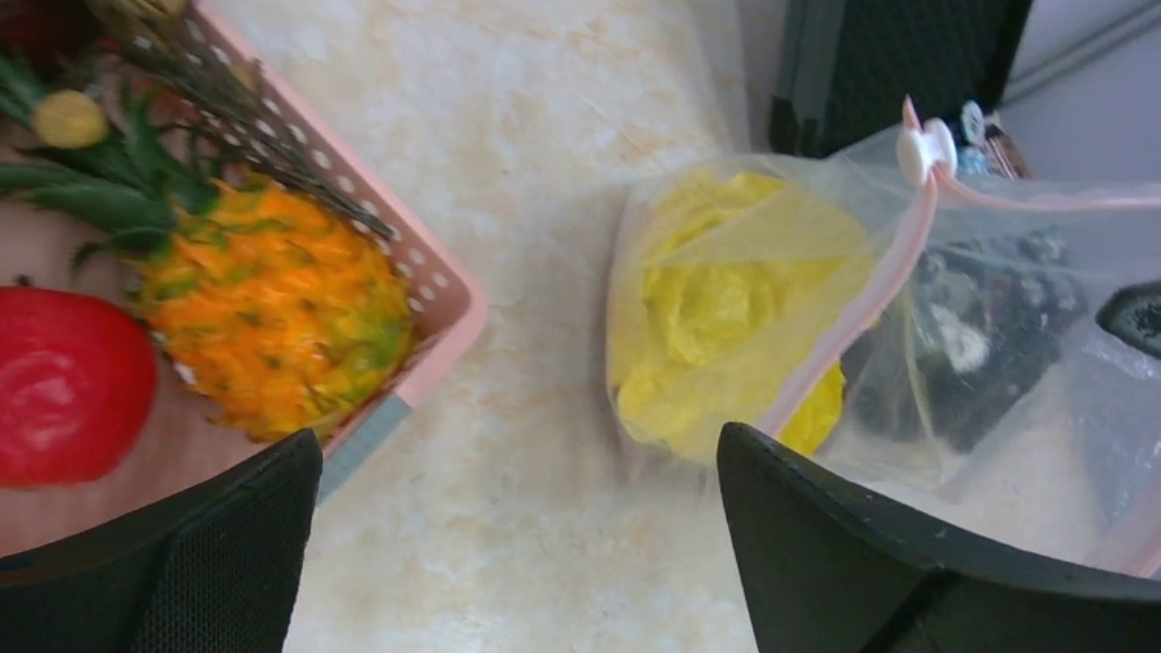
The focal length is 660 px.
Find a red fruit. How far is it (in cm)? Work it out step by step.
Location: (28, 376)
Edges: (26, 286), (26, 487)
Size in the image = 487 - 286 = 201 px
Actual size: about 6.8 cm
Distance from the camera = focal length * actual size / size in the image = 660 * 6.8 / 201 = 22.3 cm
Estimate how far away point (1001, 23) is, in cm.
60.6
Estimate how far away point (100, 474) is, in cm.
24.2
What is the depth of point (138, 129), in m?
0.26
